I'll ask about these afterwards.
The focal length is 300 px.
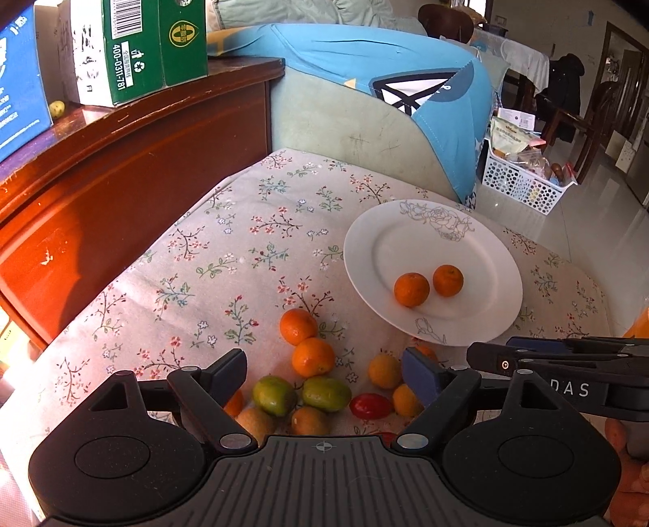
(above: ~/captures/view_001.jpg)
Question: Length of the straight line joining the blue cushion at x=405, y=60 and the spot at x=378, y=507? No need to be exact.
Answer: 0.41 meters

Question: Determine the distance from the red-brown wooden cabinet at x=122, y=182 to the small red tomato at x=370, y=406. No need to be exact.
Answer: 0.32 meters

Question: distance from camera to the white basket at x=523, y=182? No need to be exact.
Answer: 1.00 meters

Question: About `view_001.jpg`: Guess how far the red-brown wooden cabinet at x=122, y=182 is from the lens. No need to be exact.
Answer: 0.25 meters

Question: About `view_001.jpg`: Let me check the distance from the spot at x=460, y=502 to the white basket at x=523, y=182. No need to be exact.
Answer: 1.32 meters

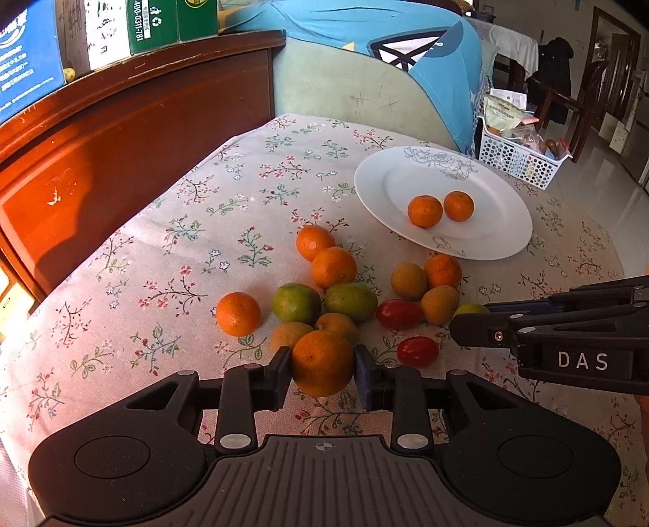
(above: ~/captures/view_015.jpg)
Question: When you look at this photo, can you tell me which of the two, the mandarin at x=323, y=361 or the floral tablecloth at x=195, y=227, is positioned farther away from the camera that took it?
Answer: the floral tablecloth

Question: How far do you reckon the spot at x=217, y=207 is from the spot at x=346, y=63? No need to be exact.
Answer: 0.29 meters

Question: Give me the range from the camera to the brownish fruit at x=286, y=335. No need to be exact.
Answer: 0.17 meters

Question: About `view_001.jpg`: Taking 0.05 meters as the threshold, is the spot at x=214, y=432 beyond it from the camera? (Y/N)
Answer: Y

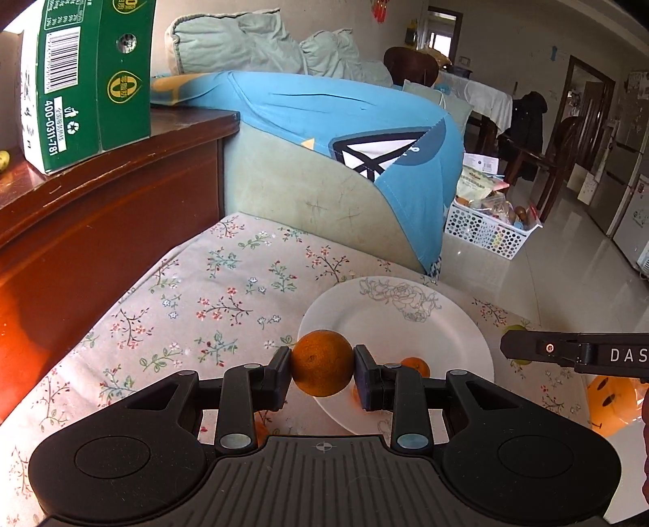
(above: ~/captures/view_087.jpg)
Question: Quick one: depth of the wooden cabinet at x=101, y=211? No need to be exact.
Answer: 0.24 meters

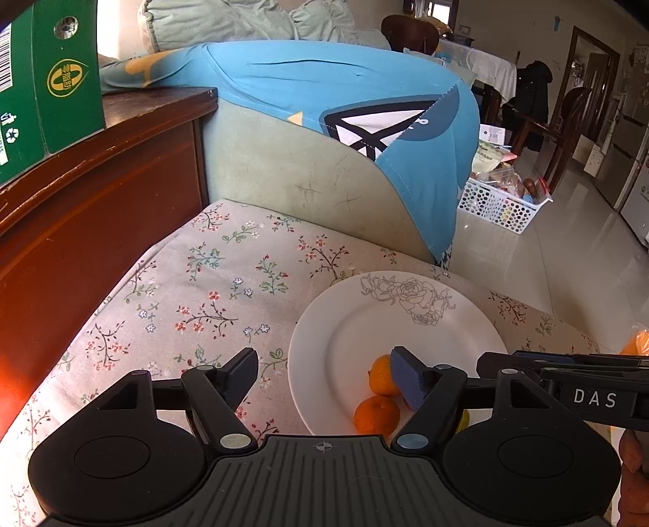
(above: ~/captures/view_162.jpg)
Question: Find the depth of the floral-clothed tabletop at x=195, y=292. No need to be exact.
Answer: 0.28 meters

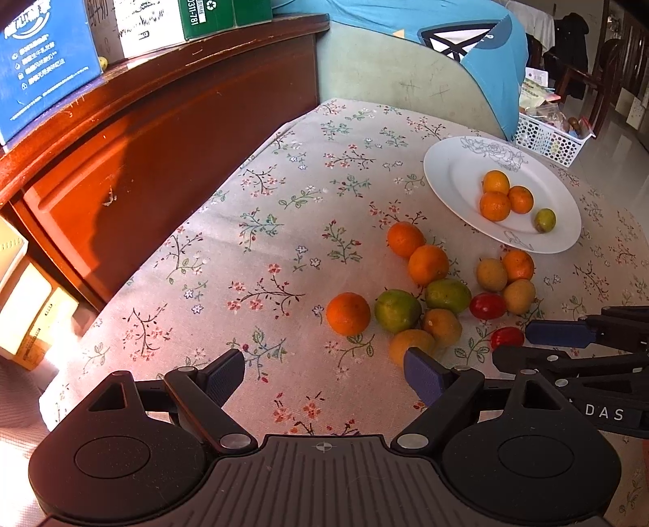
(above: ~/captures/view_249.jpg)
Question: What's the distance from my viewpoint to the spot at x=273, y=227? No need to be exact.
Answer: 0.28 meters

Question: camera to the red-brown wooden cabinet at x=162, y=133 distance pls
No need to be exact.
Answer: 0.23 meters

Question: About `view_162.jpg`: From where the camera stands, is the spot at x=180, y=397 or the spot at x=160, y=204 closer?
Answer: the spot at x=180, y=397

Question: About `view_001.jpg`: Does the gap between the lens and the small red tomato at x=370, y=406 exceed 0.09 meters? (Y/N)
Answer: Y

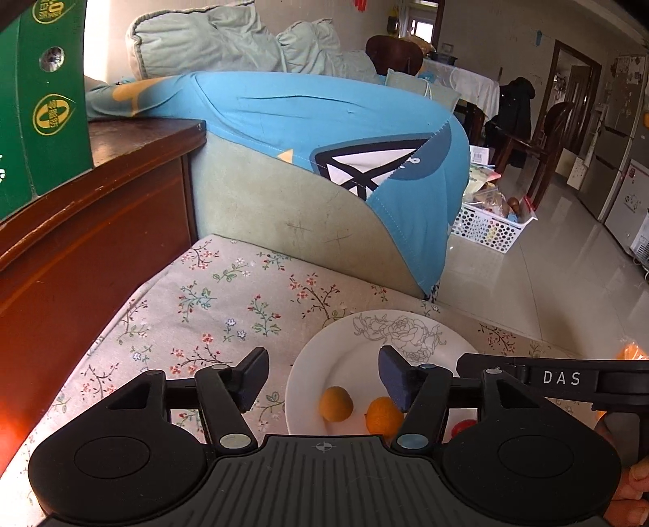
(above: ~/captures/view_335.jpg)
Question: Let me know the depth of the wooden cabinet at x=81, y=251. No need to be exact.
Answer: 0.21 meters

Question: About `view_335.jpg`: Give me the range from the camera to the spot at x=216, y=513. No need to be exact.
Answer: 0.04 meters

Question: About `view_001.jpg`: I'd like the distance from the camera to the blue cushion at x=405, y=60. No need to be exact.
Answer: 0.30 meters

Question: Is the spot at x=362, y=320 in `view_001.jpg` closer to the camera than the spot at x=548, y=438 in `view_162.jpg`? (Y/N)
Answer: N

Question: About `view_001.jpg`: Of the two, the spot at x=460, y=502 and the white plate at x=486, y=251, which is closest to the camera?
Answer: the spot at x=460, y=502

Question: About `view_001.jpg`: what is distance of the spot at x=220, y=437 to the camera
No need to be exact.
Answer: 0.06 meters

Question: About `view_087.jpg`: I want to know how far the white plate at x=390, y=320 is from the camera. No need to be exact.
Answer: 0.32 meters

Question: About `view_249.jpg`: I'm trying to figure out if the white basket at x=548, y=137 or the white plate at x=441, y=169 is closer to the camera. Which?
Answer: the white plate

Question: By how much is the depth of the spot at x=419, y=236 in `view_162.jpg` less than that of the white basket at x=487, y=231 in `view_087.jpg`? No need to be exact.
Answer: 0.80 meters

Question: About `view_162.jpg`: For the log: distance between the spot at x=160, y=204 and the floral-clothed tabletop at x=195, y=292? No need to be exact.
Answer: 0.12 meters

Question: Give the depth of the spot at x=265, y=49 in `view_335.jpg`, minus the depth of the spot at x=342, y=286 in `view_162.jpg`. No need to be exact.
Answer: 0.35 meters

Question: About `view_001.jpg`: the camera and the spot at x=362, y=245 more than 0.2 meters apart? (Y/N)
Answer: Y

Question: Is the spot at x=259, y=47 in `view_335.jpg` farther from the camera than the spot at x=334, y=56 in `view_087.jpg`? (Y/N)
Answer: N

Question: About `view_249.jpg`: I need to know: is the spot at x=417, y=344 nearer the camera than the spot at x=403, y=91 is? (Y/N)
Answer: Y

